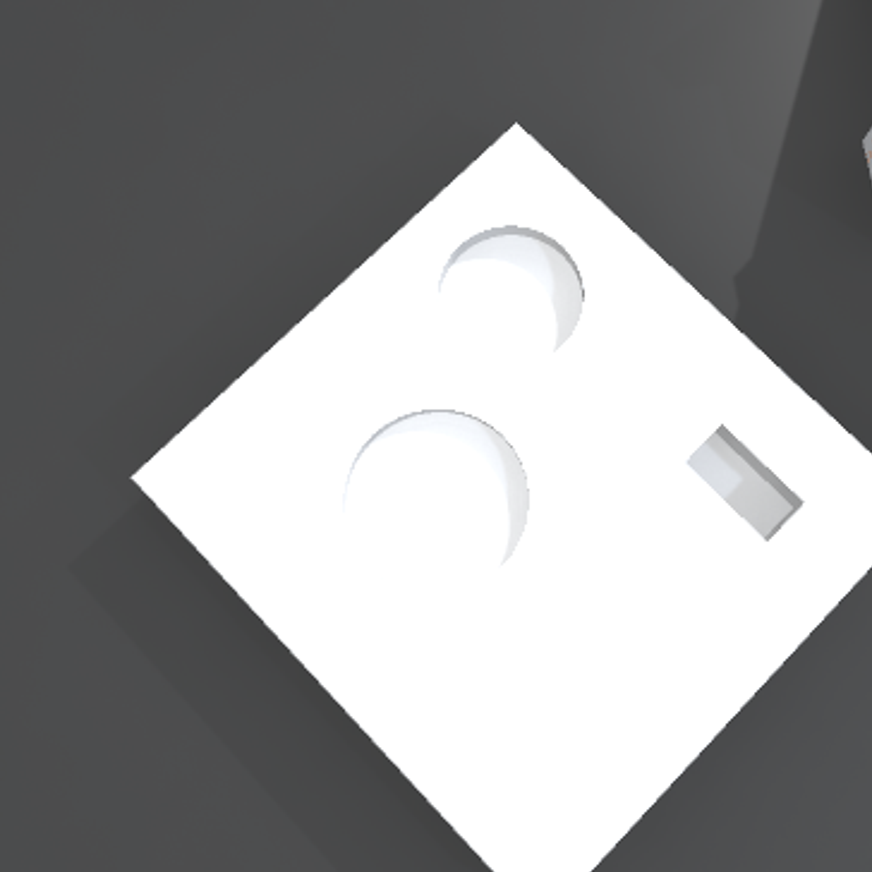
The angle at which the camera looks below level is 79 deg.
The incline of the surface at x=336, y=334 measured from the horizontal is 0 deg.
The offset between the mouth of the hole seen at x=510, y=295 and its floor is 0.7cm.
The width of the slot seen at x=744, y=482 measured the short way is 1.3cm.
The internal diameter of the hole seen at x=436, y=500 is 4.4cm.
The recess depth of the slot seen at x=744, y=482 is 1.2cm.
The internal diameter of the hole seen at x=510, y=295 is 3.6cm.
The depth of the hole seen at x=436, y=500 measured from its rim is 0.5cm.
